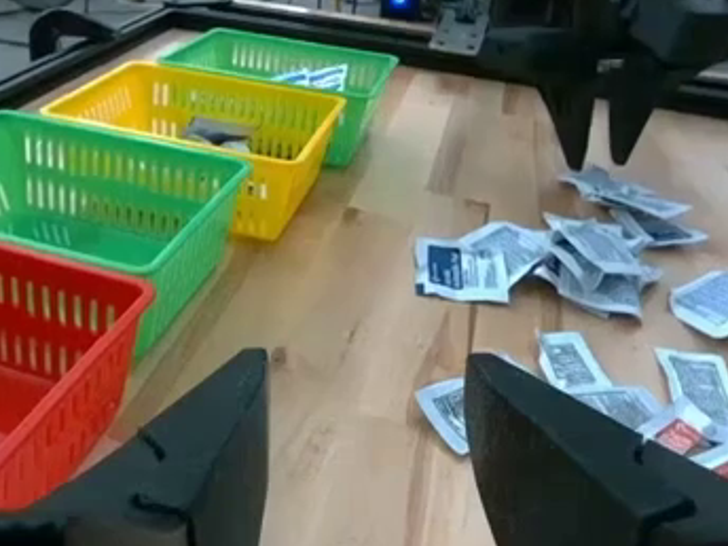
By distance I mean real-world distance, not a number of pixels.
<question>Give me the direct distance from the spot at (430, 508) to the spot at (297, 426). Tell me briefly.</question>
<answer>6.2 centimetres</answer>
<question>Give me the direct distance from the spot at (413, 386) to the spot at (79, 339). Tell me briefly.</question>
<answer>14.2 centimetres</answer>
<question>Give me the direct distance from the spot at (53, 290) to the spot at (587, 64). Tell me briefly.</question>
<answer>36.9 centimetres</answer>
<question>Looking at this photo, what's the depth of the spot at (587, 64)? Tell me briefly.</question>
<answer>About 46.4 centimetres from the camera.</answer>
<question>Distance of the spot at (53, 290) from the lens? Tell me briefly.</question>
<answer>25.7 centimetres from the camera.</answer>
